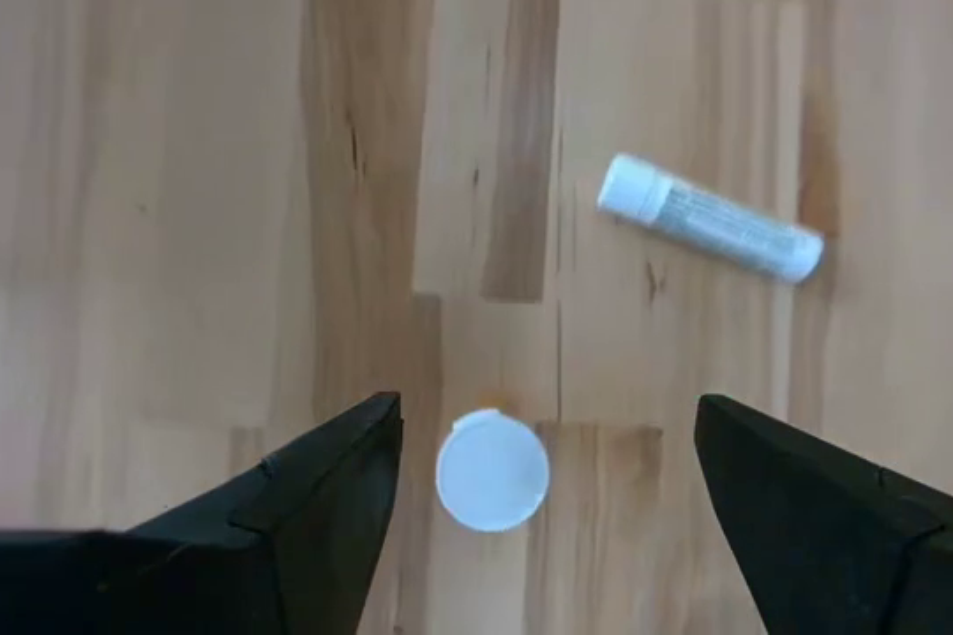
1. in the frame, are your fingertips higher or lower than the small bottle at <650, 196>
lower
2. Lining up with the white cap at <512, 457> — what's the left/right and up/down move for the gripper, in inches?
left by 0.4 inches; down by 0.7 inches
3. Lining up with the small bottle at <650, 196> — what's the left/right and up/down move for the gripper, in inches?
right by 1.3 inches; up by 1.2 inches
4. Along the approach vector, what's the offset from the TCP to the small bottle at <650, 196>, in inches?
roughly 3.5 inches
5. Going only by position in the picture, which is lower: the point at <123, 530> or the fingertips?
the point at <123, 530>
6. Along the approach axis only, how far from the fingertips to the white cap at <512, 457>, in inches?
roughly 0.7 inches
